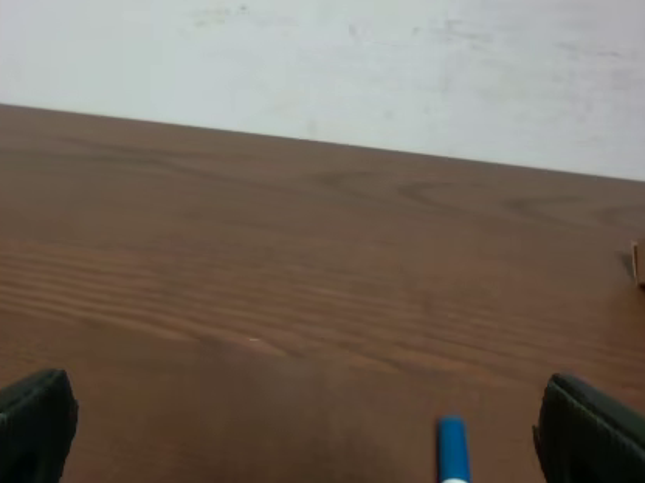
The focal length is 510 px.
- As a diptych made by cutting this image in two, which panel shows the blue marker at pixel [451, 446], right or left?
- Right
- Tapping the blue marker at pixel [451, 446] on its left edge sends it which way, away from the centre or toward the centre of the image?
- Away from the centre
